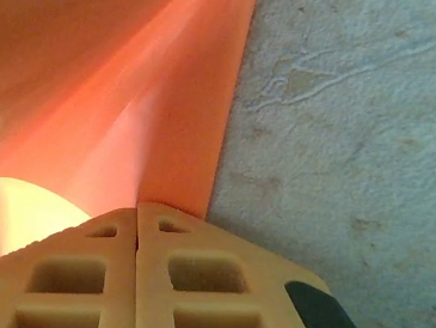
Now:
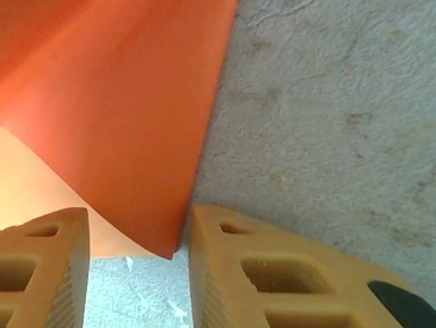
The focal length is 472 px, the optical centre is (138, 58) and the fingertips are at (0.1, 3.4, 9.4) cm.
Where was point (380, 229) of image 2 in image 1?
out of view
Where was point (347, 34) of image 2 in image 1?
[352, 134]
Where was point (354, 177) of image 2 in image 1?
[360, 284]
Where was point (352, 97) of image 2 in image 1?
[358, 202]
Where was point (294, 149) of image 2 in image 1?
[296, 242]
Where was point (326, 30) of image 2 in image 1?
[330, 127]
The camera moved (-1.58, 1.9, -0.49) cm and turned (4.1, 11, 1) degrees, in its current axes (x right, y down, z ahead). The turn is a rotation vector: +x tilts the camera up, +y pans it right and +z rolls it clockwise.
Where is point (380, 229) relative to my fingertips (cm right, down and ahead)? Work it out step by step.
Same point in image 1: out of view, so can't triangulate
Depth by eye ≈ 7.8 cm
Right of the camera = (x - centre x) * depth / focal length = (380 - 138) * 7.8 / 472 = 4.0 cm
Down from the camera = (y - centre y) * depth / focal length = (229 - 58) * 7.8 / 472 = 2.8 cm
Offset = (right, down, depth) - fingertips = (4.0, 2.8, 7.8) - (0.1, 3.4, 9.4) = (3.9, -0.6, -1.6) cm
If I closed now, would that point be between the fingertips? maybe
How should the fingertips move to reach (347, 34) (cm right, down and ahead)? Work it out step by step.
Same point in image 1: (352, 134)
Lens distortion: small
With the camera's turn undone = (352, 134) rotated by (-4.1, -11, -1) degrees = (254, 160)
Disparity in y = 160 - 34 = 126 px
Pixels from centre = 160 - 58 = 102 px
Depth = (focal length * move down - pixels from centre * move ahead) / disparity = (472 * 1.9 - 102 * (-0.49)) / 126 = (896.8 - (-49.98)) / 126 = 946.78 / 126 = 7.5 cm
Right of the camera = (x - centre x) * depth / focal length = (347 - 138) * 7.5 / 472 = 3.3 cm
Down from the camera = (y - centre y) * depth / focal length = (34 - 58) * 7.5 / 472 = -0.4 cm
Offset = (right, down, depth) - fingertips = (3.3, -0.4, 7.5) - (0.1, 3.4, 9.4) = (3.2, -3.8, -1.9) cm
If I closed now, would that point be between the fingertips? no
